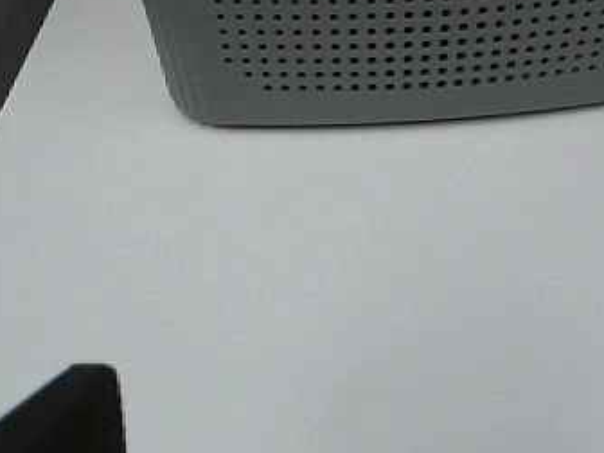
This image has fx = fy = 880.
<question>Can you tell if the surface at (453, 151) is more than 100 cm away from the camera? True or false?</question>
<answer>False</answer>
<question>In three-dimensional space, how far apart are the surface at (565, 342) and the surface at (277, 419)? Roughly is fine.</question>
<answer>15 cm</answer>
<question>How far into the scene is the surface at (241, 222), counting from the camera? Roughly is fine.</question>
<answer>51 cm</answer>
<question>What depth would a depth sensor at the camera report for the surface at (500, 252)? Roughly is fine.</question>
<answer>48 cm</answer>
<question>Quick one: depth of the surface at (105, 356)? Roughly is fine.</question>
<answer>45 cm</answer>
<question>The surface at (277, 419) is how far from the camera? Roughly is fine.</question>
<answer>42 cm</answer>
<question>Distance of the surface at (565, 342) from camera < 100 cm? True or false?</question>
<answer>True</answer>
